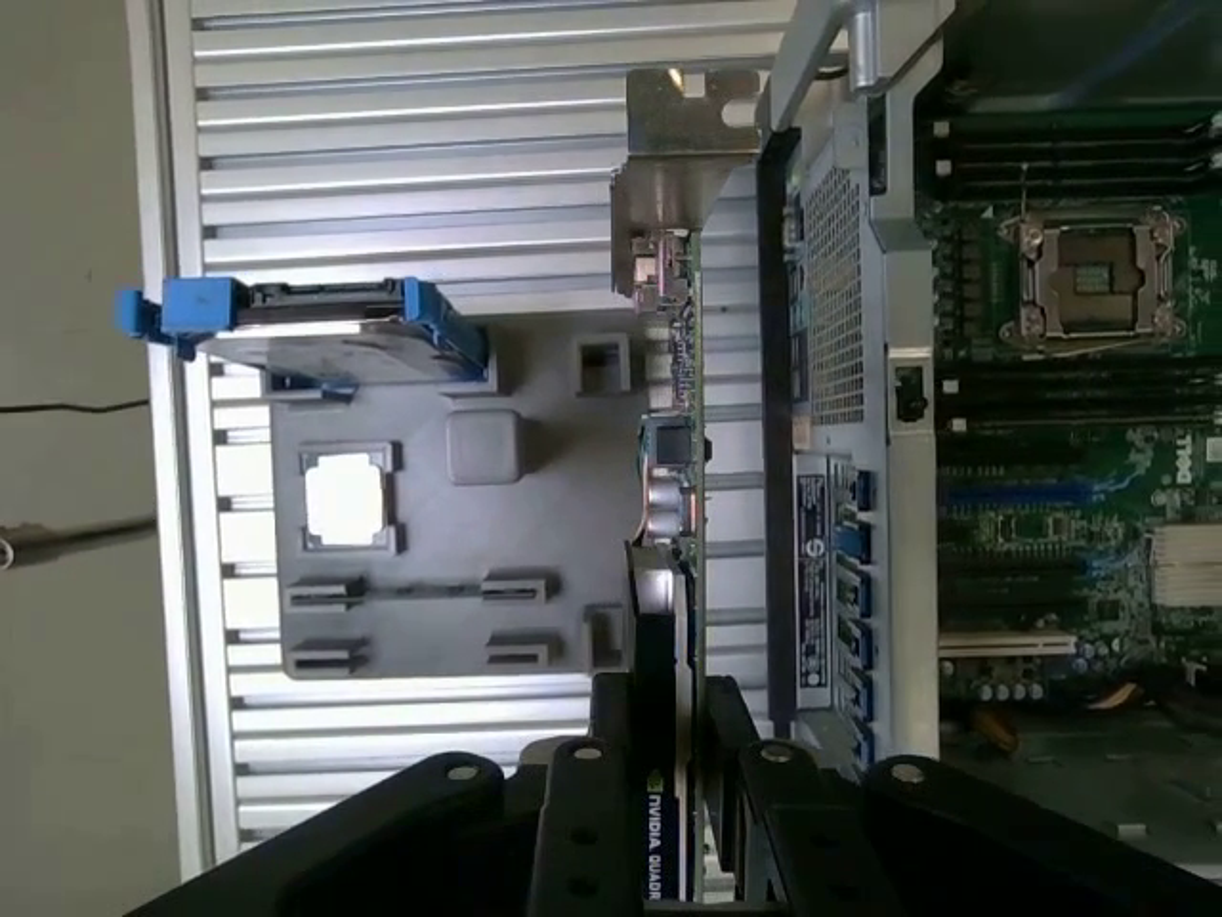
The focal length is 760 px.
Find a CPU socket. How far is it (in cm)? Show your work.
Position in the image: (1093, 268)
Opposite edges: (1019, 284), (1172, 275)
Size in pixels = sqrt((1172 - 1019)^2 + (284 - 275)^2) = 153 px
Physical size ≈ 8.4 cm
Distance = focal length * physical size / size in pixels = 760 * 8.4 / 153 = 41.7 cm
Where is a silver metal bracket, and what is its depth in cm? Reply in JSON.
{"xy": [684, 151], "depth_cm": 14.0}
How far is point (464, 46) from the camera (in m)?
0.429
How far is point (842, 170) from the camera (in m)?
0.306
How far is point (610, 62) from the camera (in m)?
0.427
